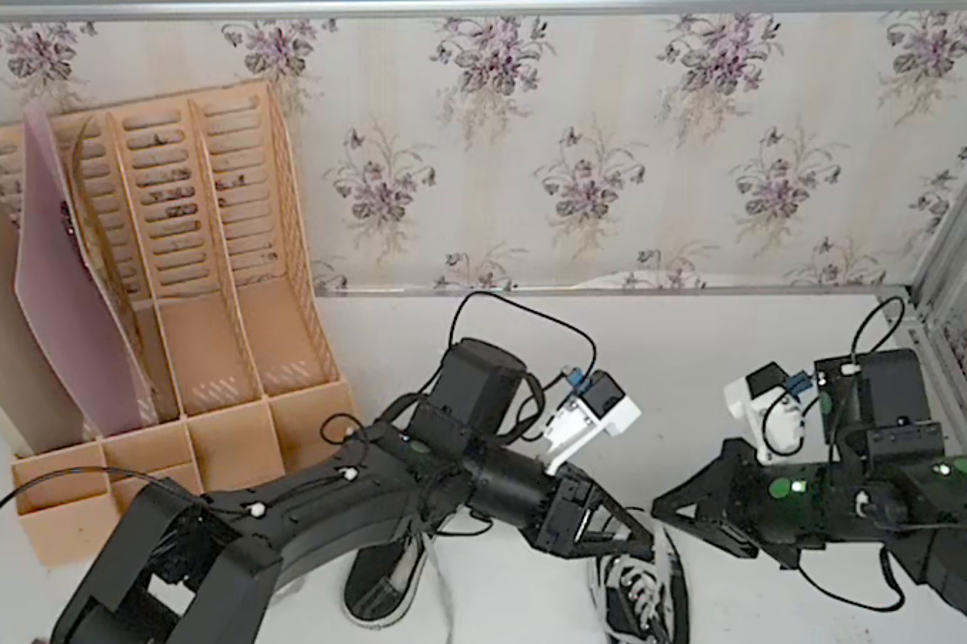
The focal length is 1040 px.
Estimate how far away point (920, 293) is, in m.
1.264
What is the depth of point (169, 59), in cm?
104.1
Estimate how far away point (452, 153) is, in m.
1.129
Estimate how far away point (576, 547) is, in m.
0.816
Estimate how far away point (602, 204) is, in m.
1.194
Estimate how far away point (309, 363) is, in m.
1.166
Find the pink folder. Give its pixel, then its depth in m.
(84, 333), 1.009 m
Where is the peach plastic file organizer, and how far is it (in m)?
(189, 202), 1.115 m
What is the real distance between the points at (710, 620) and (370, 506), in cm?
43.9
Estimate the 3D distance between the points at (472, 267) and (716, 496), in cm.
57.9
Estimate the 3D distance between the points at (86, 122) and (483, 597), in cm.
58.6
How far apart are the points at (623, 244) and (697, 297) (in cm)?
11.6
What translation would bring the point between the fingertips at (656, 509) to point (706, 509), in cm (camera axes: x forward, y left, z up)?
-9.6, -1.2, 1.1
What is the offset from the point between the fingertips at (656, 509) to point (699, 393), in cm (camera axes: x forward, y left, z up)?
-1.4, -3.0, 9.3
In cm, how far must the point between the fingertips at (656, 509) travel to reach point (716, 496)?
10.0
